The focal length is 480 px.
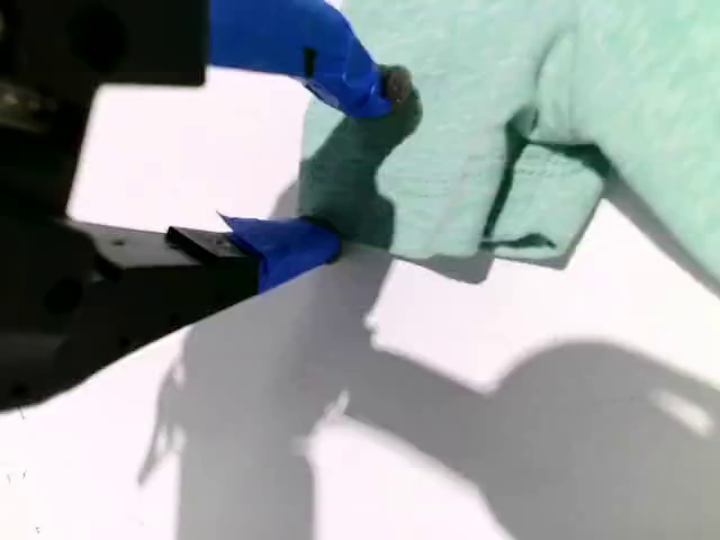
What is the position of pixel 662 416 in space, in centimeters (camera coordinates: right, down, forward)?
(4.4, 2.7, 7.8)

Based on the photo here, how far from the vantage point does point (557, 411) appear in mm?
87

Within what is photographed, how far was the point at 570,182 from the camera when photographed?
3.43 inches

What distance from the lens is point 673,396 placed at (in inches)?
3.06

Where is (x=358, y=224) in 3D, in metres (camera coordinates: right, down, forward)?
(-0.006, -0.009, 0.114)

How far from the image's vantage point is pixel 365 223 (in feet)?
0.372

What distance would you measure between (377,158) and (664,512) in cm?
8.9

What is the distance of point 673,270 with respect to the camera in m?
0.079

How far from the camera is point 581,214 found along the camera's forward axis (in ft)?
0.281

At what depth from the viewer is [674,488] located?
76 millimetres

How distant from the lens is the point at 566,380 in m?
0.087

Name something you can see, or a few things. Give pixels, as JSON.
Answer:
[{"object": "cloth", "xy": [540, 101]}]

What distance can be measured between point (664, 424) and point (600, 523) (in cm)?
2.1

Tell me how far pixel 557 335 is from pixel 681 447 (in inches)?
0.98
